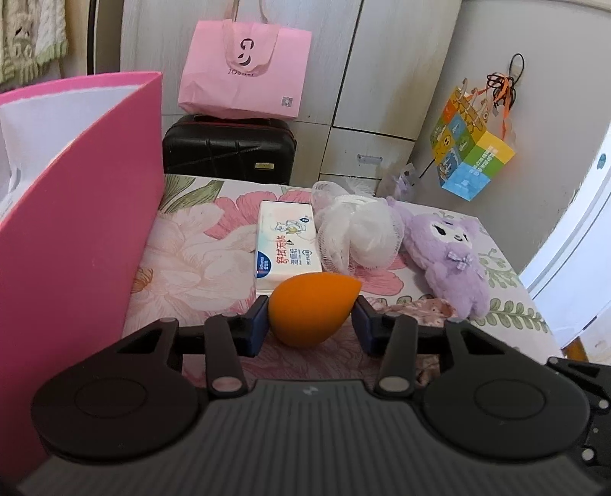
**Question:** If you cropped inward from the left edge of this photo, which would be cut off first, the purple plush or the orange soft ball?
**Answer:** the orange soft ball

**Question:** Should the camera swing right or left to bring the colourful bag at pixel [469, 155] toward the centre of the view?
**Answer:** right

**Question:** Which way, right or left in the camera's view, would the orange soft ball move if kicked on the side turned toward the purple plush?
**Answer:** left

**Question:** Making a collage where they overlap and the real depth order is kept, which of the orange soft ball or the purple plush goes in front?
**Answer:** the orange soft ball

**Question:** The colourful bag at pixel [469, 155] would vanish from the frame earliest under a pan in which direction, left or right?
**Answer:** left

